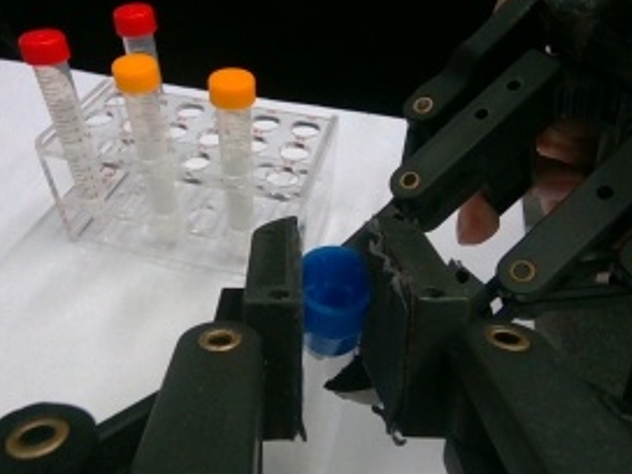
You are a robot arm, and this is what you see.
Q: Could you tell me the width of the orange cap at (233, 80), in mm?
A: Approximately 20 mm
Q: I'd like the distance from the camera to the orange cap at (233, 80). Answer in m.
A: Approximately 0.227 m
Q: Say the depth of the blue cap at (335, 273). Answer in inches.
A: Approximately 3.7 in
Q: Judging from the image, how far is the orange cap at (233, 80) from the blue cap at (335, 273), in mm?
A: Approximately 158 mm
